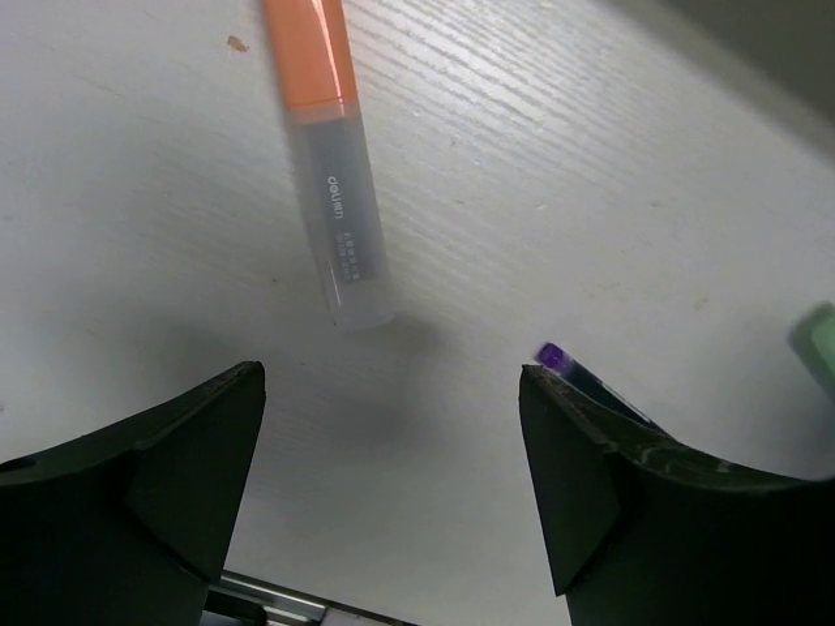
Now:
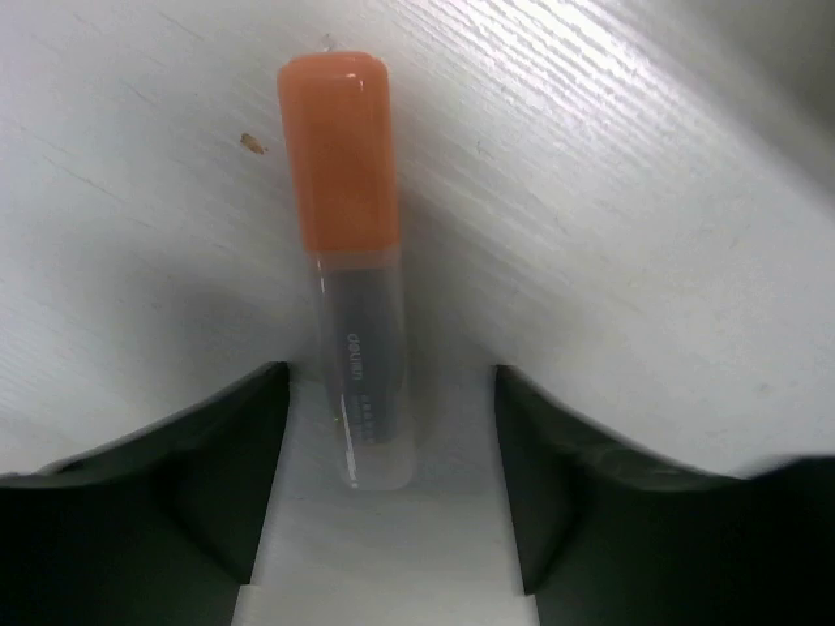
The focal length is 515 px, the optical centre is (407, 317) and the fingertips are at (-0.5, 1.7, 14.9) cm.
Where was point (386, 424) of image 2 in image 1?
[369, 264]
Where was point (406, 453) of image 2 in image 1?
[388, 293]
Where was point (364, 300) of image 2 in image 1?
[336, 147]
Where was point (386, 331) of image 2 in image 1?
[359, 177]
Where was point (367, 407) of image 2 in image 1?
[350, 244]
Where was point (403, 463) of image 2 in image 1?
[387, 300]
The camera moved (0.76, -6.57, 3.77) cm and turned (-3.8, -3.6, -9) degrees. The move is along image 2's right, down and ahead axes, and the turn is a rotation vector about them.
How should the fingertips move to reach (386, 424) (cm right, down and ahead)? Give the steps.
Match in image 1: (369, 264)
Lens distortion: small
Without the rotation = (369, 264) rotated by (3.8, 3.6, 9) degrees = (413, 227)
Shift in y = 227 − 424 = -197 px
Pixels from centre = 227 − 317 = -90 px
Depth = (focal length × move down − pixels from centre × move ahead) / shift = (515 × (-6.57) − (-90) × 3.77) / (-197) = (-3383.55 − (-339.3)) / (-197) = -3044.25 / (-197) = 15.5 cm
Right of the camera = (x − centre x) × depth / focal length = (386 − 407) × 15.5 / 515 = -0.6 cm
Down from the camera = (y − centre y) × depth / focal length = (424 − 317) × 15.5 / 515 = 3.2 cm
Offset = (right, down, depth) − fingertips = (-0.6, 3.2, 15.5) − (-0.5, 1.7, 14.9) = (-0.1, 1.5, 0.6) cm
Is that point where the fingertips would close? maybe
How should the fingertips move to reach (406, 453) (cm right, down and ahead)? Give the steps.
Match in image 1: (388, 293)
Lens distortion: small
Without the rotation = (388, 293) rotated by (3.8, 3.6, 9) degrees = (427, 259)
Shift in y = 259 − 453 = -194 px
Pixels from centre = 259 − 317 = -58 px
Depth = (focal length × move down − pixels from centre × move ahead) / shift = (515 × (-6.57) − (-58) × 3.77) / (-194) = (-3383.55 − (-218.66)) / (-194) = -3164.89 / (-194) = 16.3 cm
Right of the camera = (x − centre x) × depth / focal length = (406 − 407) × 16.3 / 515 = 0.0 cm
Down from the camera = (y − centre y) × depth / focal length = (453 − 317) × 16.3 / 515 = 4.3 cm
Offset = (right, down, depth) − fingertips = (0.0, 4.3, 16.3) − (-0.5, 1.7, 14.9) = (0.5, 2.6, 1.4) cm
Is that point where the fingertips would close? no
